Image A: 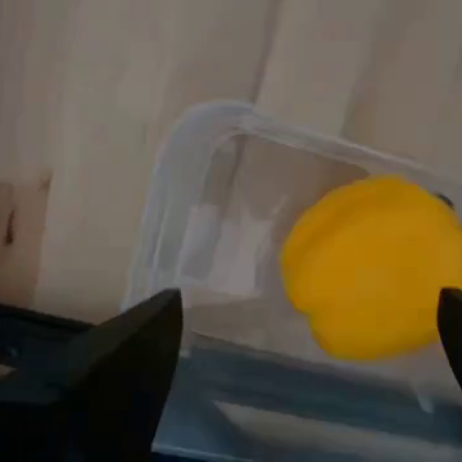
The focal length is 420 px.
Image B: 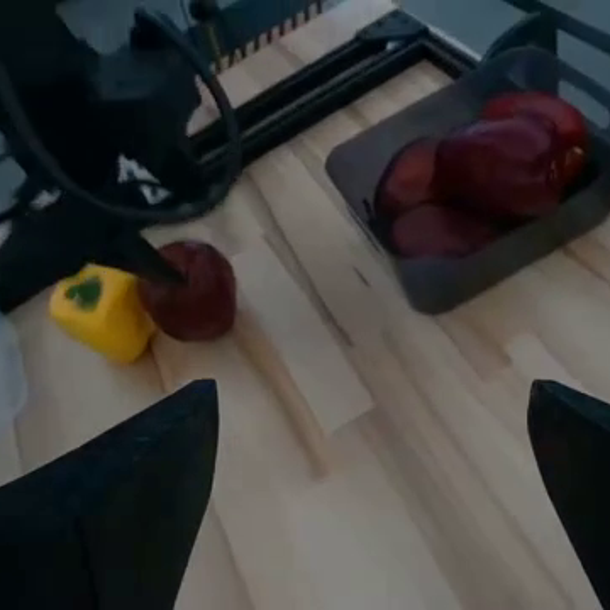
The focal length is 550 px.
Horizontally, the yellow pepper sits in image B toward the left.
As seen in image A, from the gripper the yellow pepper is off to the right.
